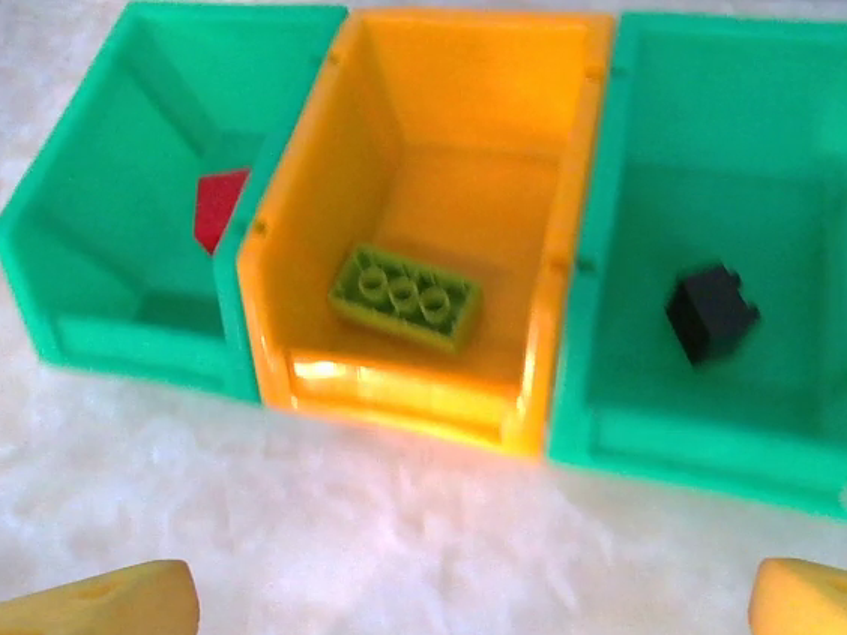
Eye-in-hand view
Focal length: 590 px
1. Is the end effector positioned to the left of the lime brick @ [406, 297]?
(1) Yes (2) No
(2)
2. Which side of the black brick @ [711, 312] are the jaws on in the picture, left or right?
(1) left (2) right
(1)
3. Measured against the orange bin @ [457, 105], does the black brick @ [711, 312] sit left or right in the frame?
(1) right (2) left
(1)
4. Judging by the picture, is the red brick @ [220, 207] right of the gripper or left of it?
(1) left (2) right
(1)
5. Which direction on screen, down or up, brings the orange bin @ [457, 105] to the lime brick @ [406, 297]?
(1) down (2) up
(1)
